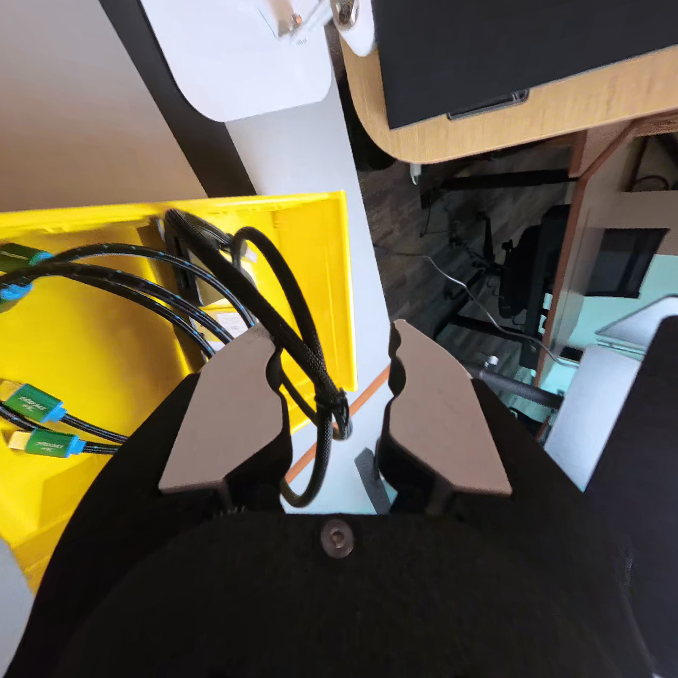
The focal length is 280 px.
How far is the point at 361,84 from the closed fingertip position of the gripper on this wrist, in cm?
14.4

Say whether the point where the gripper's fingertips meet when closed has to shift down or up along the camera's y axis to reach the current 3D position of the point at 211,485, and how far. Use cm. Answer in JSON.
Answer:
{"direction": "down", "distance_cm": 3.9}

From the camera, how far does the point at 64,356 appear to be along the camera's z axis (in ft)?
0.73

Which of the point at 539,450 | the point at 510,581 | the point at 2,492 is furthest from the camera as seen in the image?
the point at 2,492

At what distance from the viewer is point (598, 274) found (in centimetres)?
184.1

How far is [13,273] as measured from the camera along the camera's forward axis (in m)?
0.15

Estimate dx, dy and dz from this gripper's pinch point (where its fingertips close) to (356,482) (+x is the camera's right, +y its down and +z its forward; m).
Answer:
(0.037, 0.305, 0.443)

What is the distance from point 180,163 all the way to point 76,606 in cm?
29.1

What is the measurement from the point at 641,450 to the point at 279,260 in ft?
0.66

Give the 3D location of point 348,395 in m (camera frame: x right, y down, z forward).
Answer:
(0.017, 0.100, 0.503)

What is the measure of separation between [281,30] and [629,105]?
0.922ft

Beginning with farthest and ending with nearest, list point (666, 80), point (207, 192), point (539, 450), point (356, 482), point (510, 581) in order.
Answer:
point (356, 482) > point (207, 192) > point (666, 80) > point (539, 450) > point (510, 581)

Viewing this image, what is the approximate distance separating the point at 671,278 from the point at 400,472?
502.1 cm

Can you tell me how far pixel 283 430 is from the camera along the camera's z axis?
73 millimetres

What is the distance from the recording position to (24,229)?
5.47 inches

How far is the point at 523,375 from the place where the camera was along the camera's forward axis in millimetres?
4879

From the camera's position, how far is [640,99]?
0.438ft

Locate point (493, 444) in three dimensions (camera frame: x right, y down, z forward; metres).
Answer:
(0.039, 0.026, 0.071)

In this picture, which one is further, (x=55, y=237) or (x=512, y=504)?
(x=55, y=237)

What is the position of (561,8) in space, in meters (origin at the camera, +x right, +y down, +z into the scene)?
(0.097, -0.144, 0.124)

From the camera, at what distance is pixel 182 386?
8.6 cm

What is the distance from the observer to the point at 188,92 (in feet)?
0.75

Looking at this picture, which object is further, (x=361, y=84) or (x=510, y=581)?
(x=361, y=84)

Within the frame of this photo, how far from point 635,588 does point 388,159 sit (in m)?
1.43

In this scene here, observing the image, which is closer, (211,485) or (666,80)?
(211,485)

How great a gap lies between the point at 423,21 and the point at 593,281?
239.8cm

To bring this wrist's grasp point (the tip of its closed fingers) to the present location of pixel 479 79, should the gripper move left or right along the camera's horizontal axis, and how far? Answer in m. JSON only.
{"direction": "right", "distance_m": 0.074}
